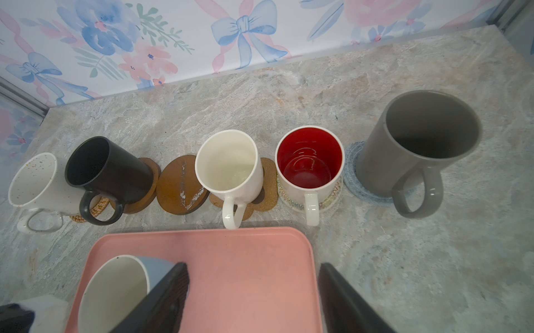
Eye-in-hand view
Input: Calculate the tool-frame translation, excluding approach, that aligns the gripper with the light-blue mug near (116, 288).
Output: left 0.170m and down 0.138m
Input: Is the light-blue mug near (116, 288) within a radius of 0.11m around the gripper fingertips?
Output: no
